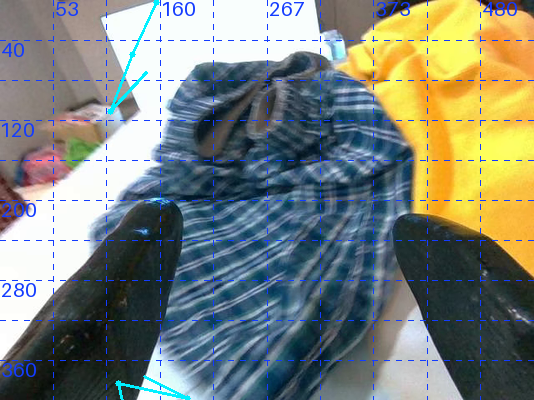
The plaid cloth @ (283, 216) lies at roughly twenty-three centimetres from the camera.
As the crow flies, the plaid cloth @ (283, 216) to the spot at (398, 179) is eight centimetres.
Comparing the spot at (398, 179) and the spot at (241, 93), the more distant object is the spot at (241, 93).
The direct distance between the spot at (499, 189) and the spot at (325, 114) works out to twelve centimetres.
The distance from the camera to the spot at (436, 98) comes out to eighteen centimetres.
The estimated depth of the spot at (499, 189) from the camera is fifteen centimetres.
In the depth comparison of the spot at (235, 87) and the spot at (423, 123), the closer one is the spot at (423, 123).
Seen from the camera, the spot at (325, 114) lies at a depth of twenty-four centimetres.
